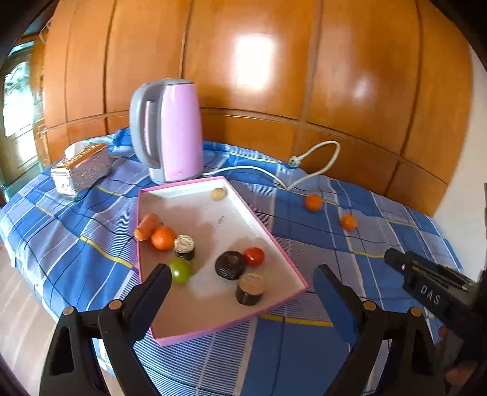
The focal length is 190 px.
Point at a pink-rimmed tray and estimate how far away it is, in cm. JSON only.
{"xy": [197, 308], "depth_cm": 19.7}
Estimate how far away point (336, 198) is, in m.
0.451
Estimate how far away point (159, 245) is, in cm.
24.2
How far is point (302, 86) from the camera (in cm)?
42.1
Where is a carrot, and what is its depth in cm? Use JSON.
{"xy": [151, 220], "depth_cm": 26.5}
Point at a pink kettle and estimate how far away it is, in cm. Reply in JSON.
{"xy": [164, 117], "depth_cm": 31.7}
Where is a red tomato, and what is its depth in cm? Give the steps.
Position in the image: (254, 255)
Opposite edges: (251, 247), (258, 265)
Size in the image = √((258 − 251)² + (265 − 247)²) = 19 px
True size ≈ 2.7 cm
Distance from the camera = focal length × true size / size in the image = 190 × 2.7 / 19 = 27.0 cm
